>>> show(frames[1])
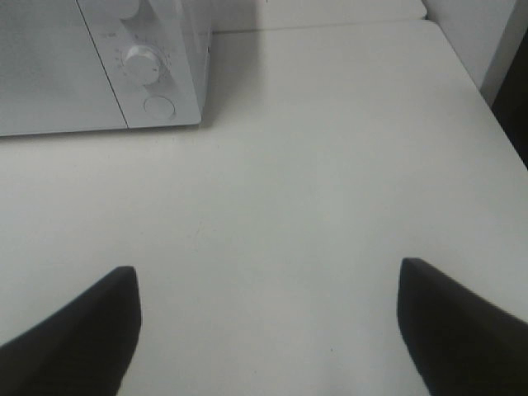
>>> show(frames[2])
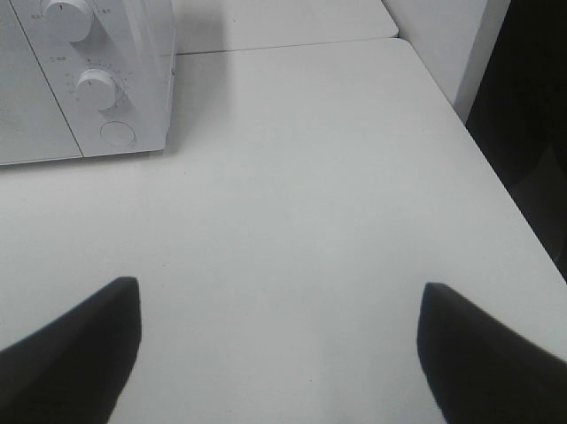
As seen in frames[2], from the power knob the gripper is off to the right.
